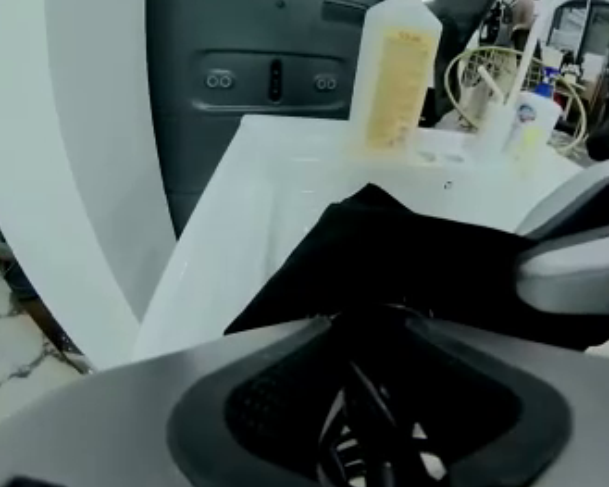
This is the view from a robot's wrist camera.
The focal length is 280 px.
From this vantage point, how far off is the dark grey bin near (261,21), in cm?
It's about 44.4 centimeters away.
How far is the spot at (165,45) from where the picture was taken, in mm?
Close to 449 millimeters.
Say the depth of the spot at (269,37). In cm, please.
It's roughly 46.8 centimeters from the lens.
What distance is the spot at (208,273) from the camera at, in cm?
21.5 centimeters, roughly.
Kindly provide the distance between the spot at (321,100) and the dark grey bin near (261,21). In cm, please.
Around 21.8 centimeters.
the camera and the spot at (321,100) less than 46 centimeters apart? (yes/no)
no
